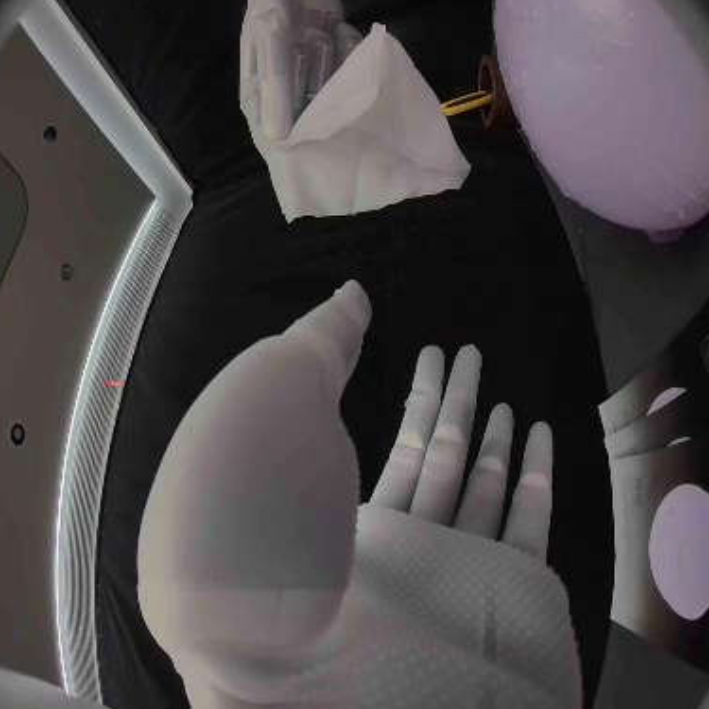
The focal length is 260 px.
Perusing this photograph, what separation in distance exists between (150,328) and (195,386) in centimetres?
56.8

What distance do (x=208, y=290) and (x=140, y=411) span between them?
20.41 inches

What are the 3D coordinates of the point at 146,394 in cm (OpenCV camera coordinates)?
(-89.4, 11.4, 87.7)

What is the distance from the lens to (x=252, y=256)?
0.899 metres

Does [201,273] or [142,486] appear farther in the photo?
[201,273]

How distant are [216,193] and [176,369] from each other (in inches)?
35.26

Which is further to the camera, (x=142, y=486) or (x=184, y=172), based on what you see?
(x=184, y=172)

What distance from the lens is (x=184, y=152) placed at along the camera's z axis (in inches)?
44.95

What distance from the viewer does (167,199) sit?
3.799 ft

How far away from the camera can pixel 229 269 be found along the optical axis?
0.927 m

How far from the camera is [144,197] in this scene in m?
1.019

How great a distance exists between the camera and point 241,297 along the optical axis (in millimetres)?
838

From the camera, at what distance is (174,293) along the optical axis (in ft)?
3.419

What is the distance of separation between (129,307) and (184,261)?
34.4 centimetres

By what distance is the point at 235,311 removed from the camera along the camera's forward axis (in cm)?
82.8

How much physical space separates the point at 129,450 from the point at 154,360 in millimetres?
341

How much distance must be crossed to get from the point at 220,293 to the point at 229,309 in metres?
0.105

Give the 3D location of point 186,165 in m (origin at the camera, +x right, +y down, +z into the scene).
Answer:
(-1.004, -0.950, 1.219)

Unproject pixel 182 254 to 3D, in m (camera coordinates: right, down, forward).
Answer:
(-0.905, -0.449, 1.152)

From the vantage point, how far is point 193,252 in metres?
1.106
